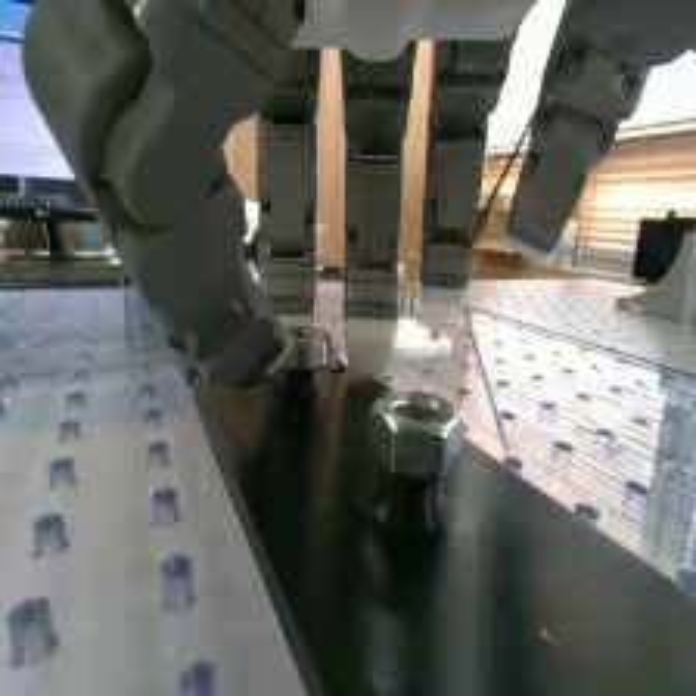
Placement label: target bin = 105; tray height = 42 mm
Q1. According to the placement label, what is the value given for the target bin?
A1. The value given for the target bin is 105.

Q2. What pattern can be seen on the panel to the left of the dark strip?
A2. The panel has a regular pattern of round holes arranged in rows.

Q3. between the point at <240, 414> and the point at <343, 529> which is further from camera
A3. point at <240, 414>

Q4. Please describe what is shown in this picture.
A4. A grey robotic hand reaches down over a dark, glossy strip on which metal nuts rest, with perforated clear panels on either side and a monitor and window blinds in the background.

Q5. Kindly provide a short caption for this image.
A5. Robotic hand above metal nuts

